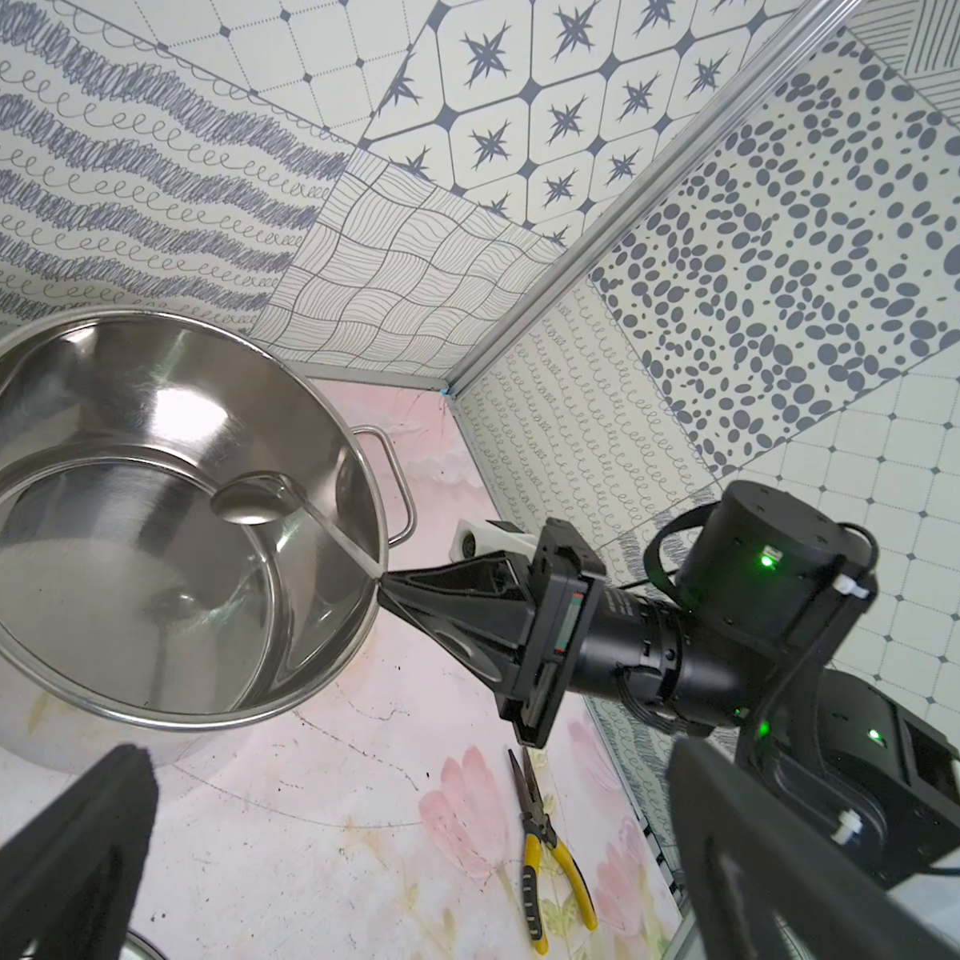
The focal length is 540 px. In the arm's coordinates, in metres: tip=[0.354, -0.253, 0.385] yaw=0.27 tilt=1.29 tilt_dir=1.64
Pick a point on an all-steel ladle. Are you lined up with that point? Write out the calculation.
All-steel ladle: pixel (254, 506)
Going straight down, the gripper lands at: (59, 943)
Offset right in the image ≈ 0.023 m
Offset up in the image ≈ 0.243 m
Image right, in the arm's axes = (cos(yaw), sin(yaw)) = (cos(0.27), sin(0.27)) = (0.964, 0.267)
Image up, in the arm's axes = (-sin(yaw), cos(yaw)) = (-0.267, 0.964)
Move = offset right * image right + offset up * image up = 0.023 * (0.964, 0.267) + 0.243 * (-0.267, 0.964) = (-0.043, 0.240) m
Target = tip + move = (0.354, -0.253) + (-0.043, 0.240) = (0.311, -0.013) m
Length of the move = sqrt((-0.043)^2 + 0.240^2) = 0.244 m
Lined up (within 0.02 m)? 0.244 >= 0.02, so no
